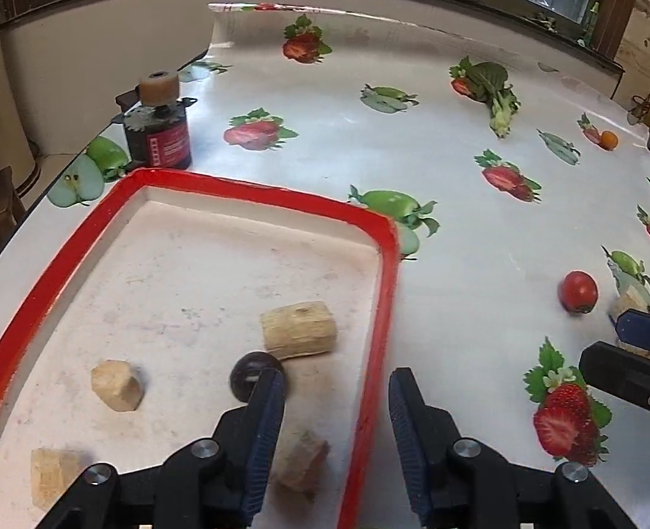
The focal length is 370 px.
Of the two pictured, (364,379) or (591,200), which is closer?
(364,379)

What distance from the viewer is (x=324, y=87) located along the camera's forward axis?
45.3 cm

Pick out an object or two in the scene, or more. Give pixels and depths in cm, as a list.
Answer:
- tray (381, 311): 20.2 cm

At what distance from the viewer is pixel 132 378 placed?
0.161 m

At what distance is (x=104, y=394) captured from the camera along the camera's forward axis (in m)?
0.153

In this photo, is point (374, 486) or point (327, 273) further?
point (327, 273)

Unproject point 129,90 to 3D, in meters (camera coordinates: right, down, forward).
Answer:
(-0.876, -0.792, 1.355)

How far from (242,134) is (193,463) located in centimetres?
33.8

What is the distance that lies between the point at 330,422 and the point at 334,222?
0.136 meters

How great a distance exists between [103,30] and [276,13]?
1.262m

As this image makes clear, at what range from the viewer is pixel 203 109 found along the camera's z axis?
1.270 ft

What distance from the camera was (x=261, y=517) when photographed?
13.9 centimetres

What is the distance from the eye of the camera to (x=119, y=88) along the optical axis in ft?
4.415

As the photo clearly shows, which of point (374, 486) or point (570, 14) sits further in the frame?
point (570, 14)

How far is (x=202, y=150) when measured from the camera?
1.081ft

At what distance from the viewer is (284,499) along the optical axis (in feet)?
0.479

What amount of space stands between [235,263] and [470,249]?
0.578 ft

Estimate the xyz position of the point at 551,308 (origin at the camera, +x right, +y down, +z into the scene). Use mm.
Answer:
(173, 32, 242)
